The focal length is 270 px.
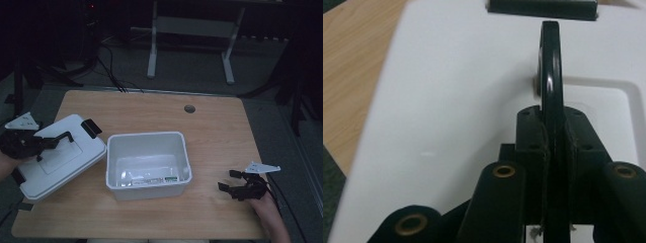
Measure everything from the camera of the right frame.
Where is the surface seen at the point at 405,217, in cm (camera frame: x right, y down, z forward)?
(-1.8, 2.2, 6.4)

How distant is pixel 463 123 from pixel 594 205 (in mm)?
82

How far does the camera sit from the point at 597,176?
7.0cm

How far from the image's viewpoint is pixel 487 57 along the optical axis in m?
0.163

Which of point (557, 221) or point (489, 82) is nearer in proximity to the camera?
point (557, 221)

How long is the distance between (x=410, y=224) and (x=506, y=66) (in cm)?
11.6

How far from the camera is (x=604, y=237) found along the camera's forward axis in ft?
0.216

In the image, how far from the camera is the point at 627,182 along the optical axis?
0.063m

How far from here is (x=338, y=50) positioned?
38.3cm

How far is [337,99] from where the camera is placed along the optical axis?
34.7cm

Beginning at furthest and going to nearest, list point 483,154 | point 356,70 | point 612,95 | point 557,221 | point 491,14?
point 356,70 → point 491,14 → point 612,95 → point 483,154 → point 557,221

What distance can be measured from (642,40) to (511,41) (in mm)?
87

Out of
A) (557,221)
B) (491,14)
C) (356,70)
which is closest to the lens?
(557,221)

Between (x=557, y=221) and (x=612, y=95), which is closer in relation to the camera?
(x=557, y=221)

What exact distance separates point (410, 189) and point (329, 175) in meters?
1.055

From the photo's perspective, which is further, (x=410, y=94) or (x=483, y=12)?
(x=483, y=12)

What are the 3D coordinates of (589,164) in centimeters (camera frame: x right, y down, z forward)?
(3.0, 1.2, 7.3)

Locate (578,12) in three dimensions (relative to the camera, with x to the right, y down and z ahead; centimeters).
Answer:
(6.2, -7.2, 17.1)

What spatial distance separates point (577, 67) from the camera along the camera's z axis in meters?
0.158

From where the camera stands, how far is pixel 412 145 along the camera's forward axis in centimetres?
13.1

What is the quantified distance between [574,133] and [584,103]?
3.10 inches

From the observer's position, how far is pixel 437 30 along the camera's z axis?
0.171 m

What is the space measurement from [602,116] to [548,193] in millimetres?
85
